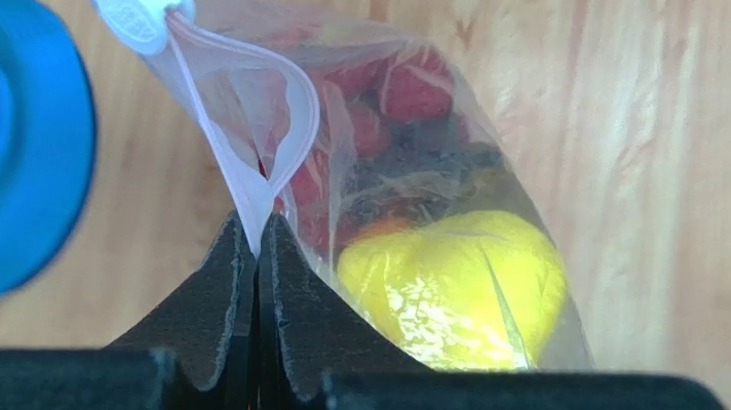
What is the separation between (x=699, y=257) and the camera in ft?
1.571

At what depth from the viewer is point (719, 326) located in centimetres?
47.6

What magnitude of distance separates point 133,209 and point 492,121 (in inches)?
10.81

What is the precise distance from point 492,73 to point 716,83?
14.6cm

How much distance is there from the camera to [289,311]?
92 mm

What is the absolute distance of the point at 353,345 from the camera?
0.083m

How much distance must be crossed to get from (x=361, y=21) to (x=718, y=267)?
11.42 inches

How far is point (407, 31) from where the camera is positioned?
1.613 ft

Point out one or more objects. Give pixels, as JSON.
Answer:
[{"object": "zipper", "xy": [309, 106]}, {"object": "white slider", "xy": [141, 3]}]

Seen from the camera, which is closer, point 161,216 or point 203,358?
point 203,358

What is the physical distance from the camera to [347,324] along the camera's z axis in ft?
0.291

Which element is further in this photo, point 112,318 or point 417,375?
point 112,318

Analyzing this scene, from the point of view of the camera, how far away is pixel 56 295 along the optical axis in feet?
1.632

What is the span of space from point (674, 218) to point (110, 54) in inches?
16.82

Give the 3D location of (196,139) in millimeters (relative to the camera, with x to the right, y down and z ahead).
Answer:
(-130, -50, 498)

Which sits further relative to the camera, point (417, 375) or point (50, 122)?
point (50, 122)

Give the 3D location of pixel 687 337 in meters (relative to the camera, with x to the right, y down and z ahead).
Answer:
(0.206, 0.085, 0.477)

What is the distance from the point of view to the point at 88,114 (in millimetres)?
495
